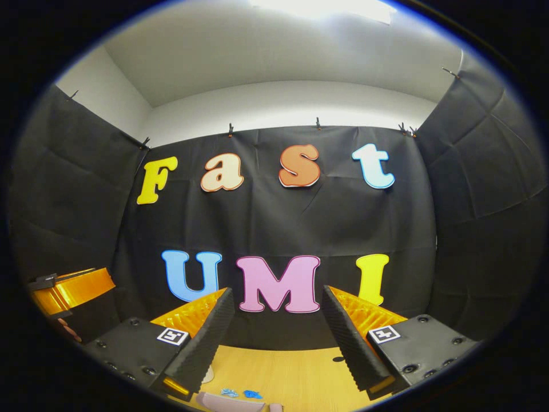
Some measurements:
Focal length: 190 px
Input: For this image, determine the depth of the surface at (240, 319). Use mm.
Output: 824 mm
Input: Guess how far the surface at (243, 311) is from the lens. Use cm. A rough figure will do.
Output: 84 cm
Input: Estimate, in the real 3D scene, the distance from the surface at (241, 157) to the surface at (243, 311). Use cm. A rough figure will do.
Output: 108 cm
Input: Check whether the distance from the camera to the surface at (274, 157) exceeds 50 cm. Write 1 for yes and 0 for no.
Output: 1
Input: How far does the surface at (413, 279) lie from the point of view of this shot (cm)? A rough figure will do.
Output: 75 cm
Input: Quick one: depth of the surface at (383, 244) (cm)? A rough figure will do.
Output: 87 cm
